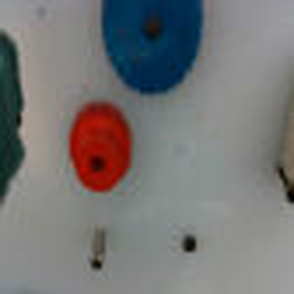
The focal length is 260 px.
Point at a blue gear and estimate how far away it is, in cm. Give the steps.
Position in the image: (148, 64)
Endpoints: (106, 47), (197, 47)
Size in the image = 197 - 106 = 91 px
True size ≈ 8.8 cm
Depth = focal length × true size / size in the image = 260 × 8.8 / 91 = 25.1 cm
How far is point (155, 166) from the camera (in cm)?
30.7
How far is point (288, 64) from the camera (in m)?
0.257
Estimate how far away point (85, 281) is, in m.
0.382
